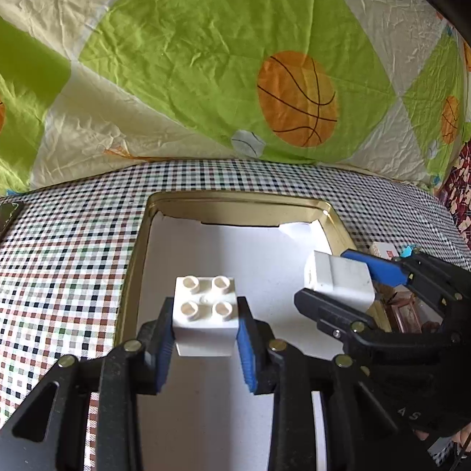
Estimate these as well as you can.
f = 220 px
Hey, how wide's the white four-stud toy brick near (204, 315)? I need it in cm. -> 3.1 centimetres
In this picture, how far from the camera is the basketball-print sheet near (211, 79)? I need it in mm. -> Roughly 227 millimetres.
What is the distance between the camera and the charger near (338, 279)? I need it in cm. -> Approximately 12.1 centimetres.
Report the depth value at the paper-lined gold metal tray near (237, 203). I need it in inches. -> 9.0 inches or so.
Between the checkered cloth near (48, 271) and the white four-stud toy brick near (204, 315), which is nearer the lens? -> It looks like the white four-stud toy brick is nearer.
